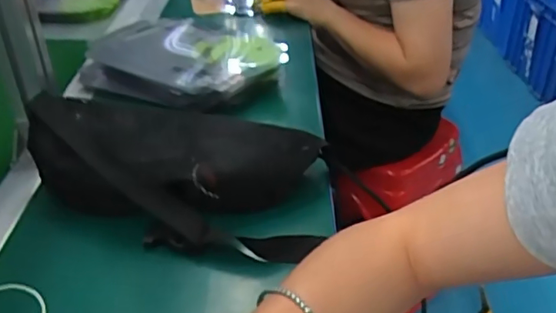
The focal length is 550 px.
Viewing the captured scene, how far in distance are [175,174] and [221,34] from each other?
0.34m

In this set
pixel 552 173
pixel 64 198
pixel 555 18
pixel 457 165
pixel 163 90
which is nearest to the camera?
pixel 552 173

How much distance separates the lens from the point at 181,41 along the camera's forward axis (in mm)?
731

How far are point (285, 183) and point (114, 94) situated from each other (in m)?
0.28

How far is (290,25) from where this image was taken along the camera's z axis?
87.9cm

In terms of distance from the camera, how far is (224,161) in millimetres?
514

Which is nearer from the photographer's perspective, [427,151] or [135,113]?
[135,113]

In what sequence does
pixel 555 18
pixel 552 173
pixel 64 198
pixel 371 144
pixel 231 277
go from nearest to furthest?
pixel 552 173 → pixel 231 277 → pixel 64 198 → pixel 371 144 → pixel 555 18

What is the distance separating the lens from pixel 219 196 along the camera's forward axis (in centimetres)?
51.0

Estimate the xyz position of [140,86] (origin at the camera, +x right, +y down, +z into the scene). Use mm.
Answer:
(-168, -86, 683)

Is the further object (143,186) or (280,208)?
(280,208)

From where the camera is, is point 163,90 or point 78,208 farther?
point 163,90

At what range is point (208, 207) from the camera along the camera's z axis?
19.92 inches

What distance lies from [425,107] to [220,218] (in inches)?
23.64

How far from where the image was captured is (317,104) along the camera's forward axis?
2.493 ft

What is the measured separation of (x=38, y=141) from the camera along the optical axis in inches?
20.20

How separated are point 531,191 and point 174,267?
0.30 meters

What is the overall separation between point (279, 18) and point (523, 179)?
2.172 feet

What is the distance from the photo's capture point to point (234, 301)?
0.45m

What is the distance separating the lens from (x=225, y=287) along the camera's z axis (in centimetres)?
46.2

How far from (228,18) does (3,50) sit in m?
0.40

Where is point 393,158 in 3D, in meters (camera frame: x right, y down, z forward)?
(0.218, 0.003, 1.026)

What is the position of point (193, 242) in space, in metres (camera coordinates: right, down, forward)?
(-0.074, 0.075, 0.483)
